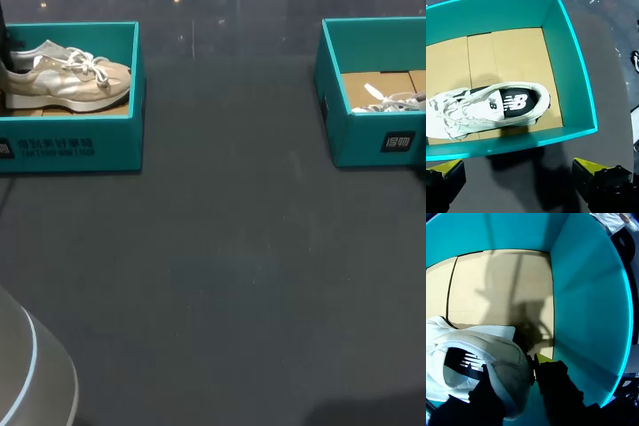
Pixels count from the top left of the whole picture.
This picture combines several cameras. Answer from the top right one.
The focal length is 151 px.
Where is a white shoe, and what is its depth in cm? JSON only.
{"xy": [487, 107], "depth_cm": 25.9}
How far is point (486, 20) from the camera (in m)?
0.317
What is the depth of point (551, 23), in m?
0.323
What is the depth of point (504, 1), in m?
0.264
